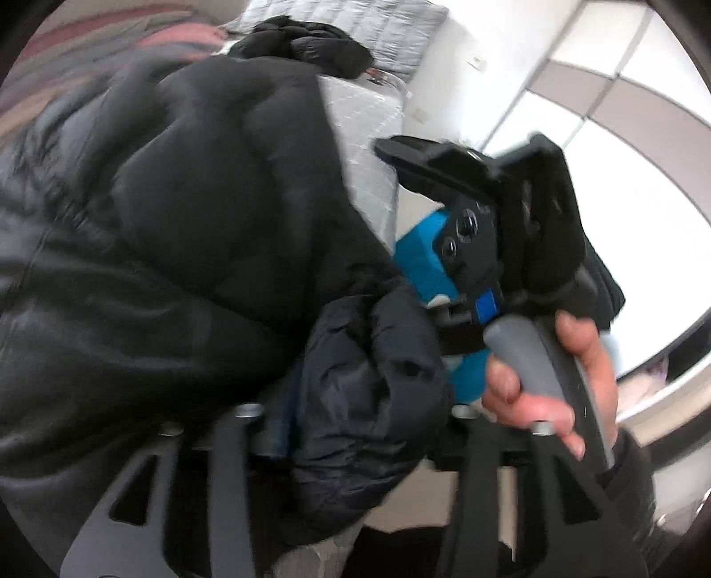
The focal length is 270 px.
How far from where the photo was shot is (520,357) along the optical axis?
0.103 metres

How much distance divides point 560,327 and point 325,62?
3.772ft

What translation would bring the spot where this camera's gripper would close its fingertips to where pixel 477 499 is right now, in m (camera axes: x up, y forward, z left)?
(-0.015, -0.084, -0.030)

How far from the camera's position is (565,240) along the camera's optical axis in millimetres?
86

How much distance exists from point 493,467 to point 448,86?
1.934 meters

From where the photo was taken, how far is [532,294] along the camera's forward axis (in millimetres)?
104

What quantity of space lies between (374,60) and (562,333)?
1.260 m

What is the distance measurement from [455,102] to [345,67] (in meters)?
0.971

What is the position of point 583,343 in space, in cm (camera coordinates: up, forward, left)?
(-2.1, 8.1, -9.5)

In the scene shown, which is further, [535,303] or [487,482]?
[535,303]

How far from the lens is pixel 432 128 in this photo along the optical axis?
59.80 inches

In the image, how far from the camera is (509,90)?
4.093 feet

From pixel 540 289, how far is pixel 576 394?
50 millimetres

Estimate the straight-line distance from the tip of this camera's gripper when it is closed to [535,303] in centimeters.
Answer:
9.1

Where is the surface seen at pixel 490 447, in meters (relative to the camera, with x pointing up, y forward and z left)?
(-0.045, 0.063, -0.040)

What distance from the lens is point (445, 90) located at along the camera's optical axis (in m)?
1.333

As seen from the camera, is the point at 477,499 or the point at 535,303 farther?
the point at 535,303

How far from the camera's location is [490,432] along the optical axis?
72 mm

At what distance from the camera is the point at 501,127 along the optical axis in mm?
1395

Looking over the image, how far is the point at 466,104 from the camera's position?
1387mm

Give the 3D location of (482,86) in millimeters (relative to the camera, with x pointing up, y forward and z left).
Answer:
(1341, 1276, -849)

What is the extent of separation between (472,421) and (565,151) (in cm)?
134.4
